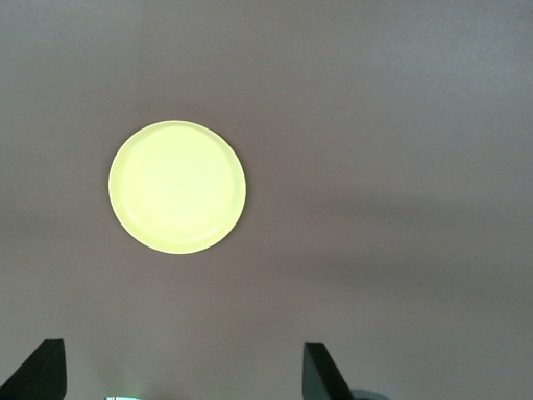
Looking through the camera, the yellow plate at (176, 180) is about 557 millimetres away.
With the gripper as reference, the yellow plate at (176, 180) sits to the left.
The up/down offset of the yellow plate at (176, 180) from the tool axis, in the gripper frame, is 48 millimetres up.
